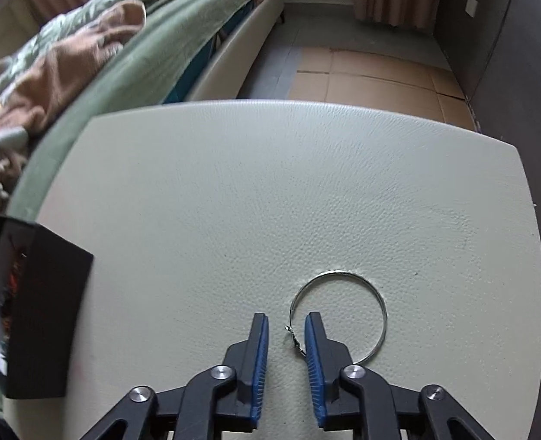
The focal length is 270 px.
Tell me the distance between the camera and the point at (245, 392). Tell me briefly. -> Roughly 2.7 in from the viewpoint.
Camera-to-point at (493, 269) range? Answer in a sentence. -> Its depth is about 4.5 in.
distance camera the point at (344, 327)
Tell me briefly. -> Maybe 4.7 in.
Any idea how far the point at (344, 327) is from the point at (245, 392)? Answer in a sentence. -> I'd say 2.6 in.
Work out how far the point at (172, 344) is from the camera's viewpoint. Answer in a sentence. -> I'd say 5.1 in.
